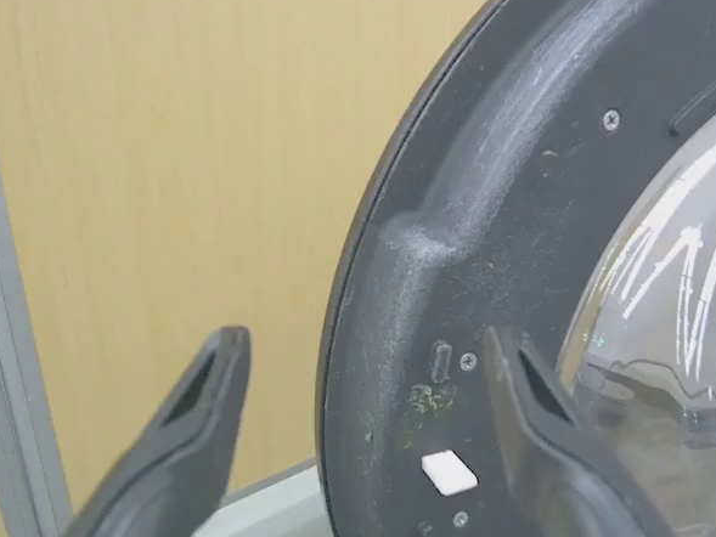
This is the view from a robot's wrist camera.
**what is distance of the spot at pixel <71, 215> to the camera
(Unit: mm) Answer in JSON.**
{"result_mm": 625}

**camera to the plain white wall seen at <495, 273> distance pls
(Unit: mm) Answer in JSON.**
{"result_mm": null}

